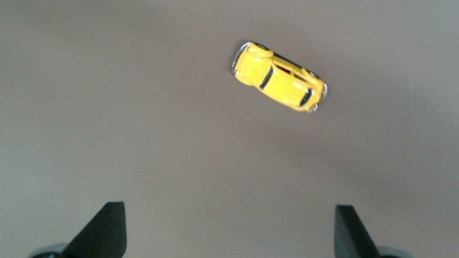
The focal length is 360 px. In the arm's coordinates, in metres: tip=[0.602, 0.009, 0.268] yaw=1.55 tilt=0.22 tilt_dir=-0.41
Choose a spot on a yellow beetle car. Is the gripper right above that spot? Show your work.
Yellow beetle car: at (294, 86)
Going straight down, the gripper lands at: (262, 69)
Gap right in the image: about 0.035 m
Gap up in the image: about -0.018 m
Image right, in the arm's axes = (cos(yaw), sin(yaw)) = (cos(1.55), sin(1.55)) = (0.021, 1.000)
Image up, in the arm's axes = (-sin(yaw), cos(yaw)) = (-1.000, 0.021)
Move = gap right * image right + gap up * image up = 0.035 * (0.021, 1.000) + (-0.018) * (-1.000, 0.021) = (0.019, 0.035) m
Target = tip + move = (0.602, 0.009) + (0.019, 0.035) = (0.621, 0.044) m
Length of the move = sqrt(0.019^2 + 0.035^2) = 0.040 m
Lined up (within 0.02 m)? 0.040 >= 0.02, so no
